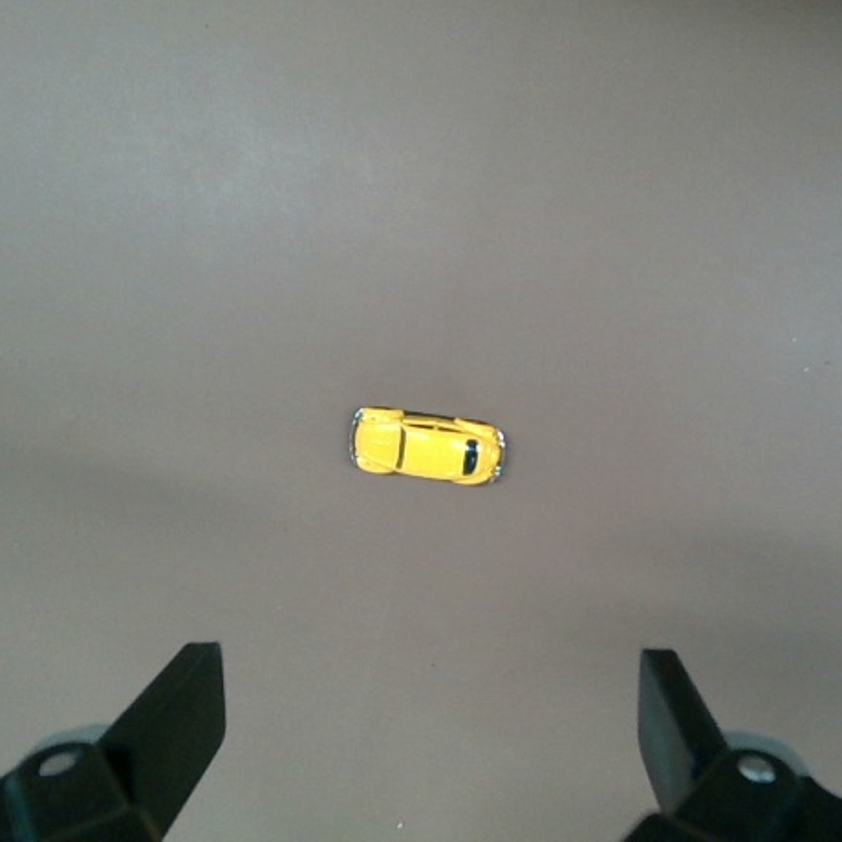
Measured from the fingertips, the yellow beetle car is 347 mm away.
